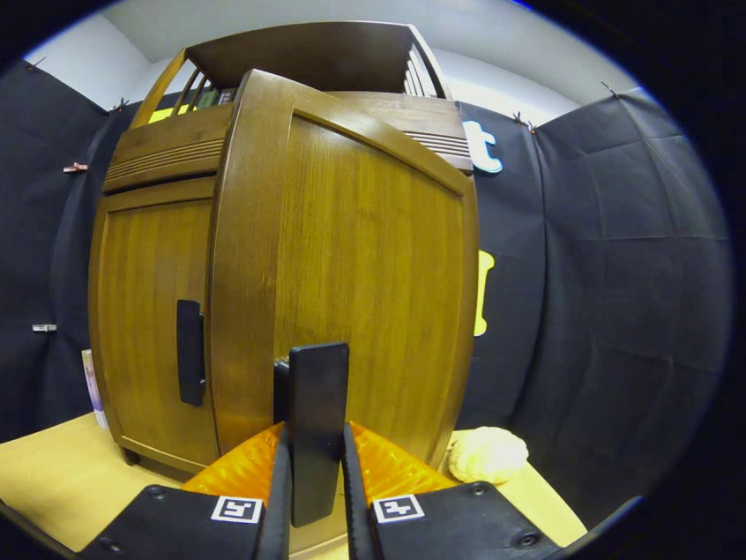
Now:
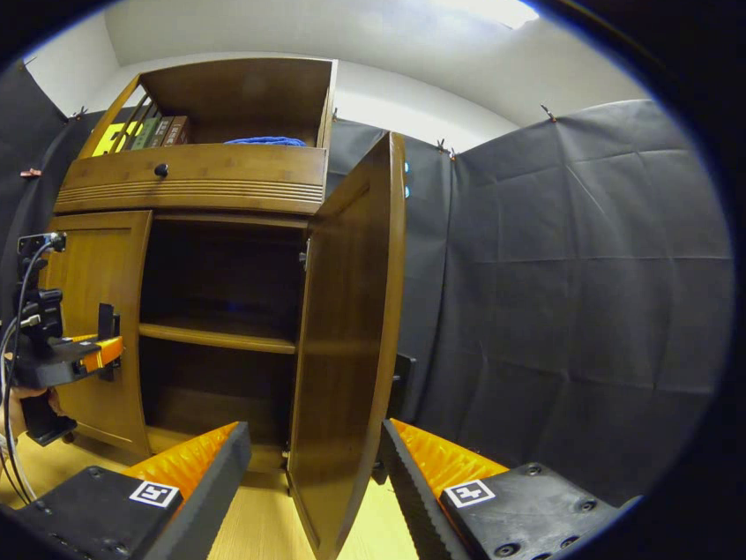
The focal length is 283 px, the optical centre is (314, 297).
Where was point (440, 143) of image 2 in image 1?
[517, 116]
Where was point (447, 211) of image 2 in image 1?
[540, 185]
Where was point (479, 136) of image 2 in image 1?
[547, 107]
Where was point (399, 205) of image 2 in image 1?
moved
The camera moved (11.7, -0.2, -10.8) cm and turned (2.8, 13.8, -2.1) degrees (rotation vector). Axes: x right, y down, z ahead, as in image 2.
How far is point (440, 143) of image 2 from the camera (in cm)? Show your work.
Match in image 1: (517, 116)
Lens distortion: too large to triangulate
Depth by eye ≈ 116.6 cm
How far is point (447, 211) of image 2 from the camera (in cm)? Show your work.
Match in image 1: (540, 185)
Lens distortion: too large to triangulate
Depth by eye ≈ 111.5 cm
